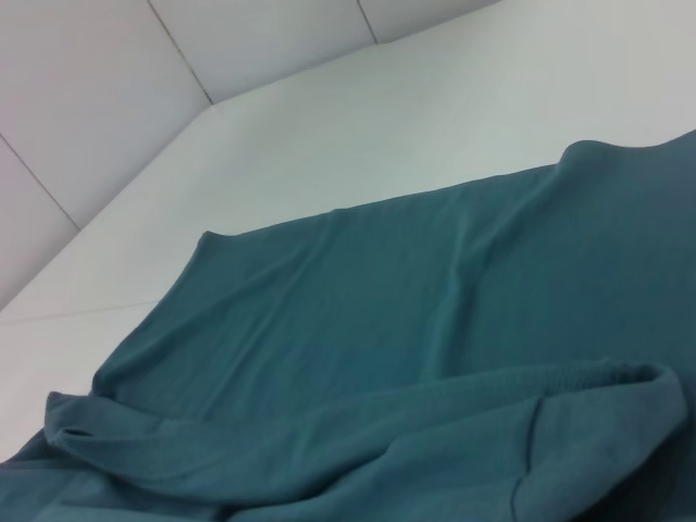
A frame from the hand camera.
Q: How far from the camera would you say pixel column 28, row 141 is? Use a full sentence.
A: Pixel column 28, row 141 lies at roughly 99.4 cm from the camera.
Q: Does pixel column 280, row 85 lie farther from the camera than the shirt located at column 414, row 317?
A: yes
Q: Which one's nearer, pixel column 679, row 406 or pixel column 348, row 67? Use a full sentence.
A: Pixel column 679, row 406 and pixel column 348, row 67 differ in depth, and the closer of them is pixel column 679, row 406.
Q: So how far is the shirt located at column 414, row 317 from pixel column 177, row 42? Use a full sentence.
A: The segment joining the shirt located at column 414, row 317 and pixel column 177, row 42 has a length of 95.7 cm.
